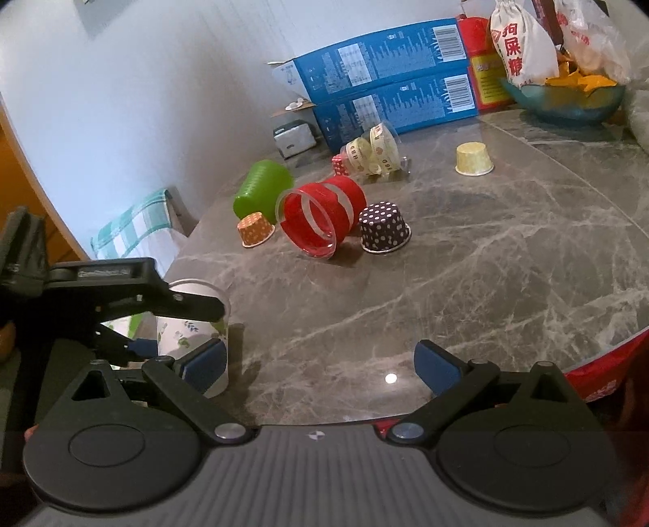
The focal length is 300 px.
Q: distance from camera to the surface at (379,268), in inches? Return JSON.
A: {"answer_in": 10.2}
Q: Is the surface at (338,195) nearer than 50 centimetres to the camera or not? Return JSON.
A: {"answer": true}
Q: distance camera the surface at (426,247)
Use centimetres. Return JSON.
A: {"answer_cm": 25.3}
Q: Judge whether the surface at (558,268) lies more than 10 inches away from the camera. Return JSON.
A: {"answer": false}
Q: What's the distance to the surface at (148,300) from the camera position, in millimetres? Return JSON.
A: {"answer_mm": 157}
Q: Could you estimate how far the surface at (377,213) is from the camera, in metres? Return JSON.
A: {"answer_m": 0.267}
